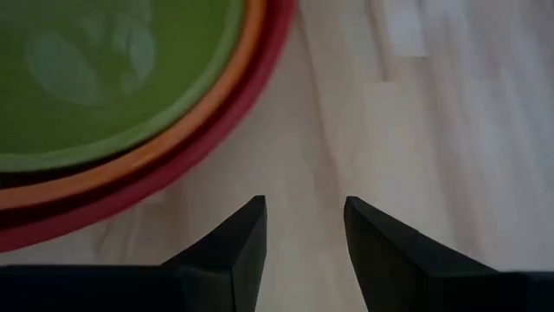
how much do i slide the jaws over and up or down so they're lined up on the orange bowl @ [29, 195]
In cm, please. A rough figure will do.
11 cm to the left and 1 cm up

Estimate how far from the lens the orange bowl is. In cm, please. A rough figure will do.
11 cm

